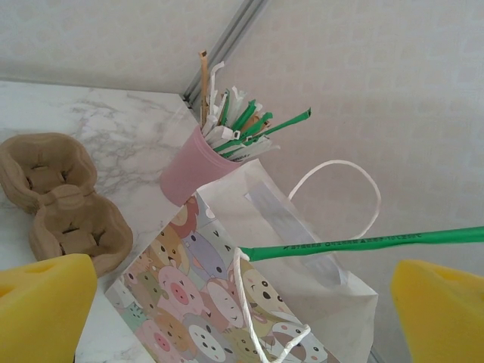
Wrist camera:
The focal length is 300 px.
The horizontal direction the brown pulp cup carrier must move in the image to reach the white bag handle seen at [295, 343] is right.
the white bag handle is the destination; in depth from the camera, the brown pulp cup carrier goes closer
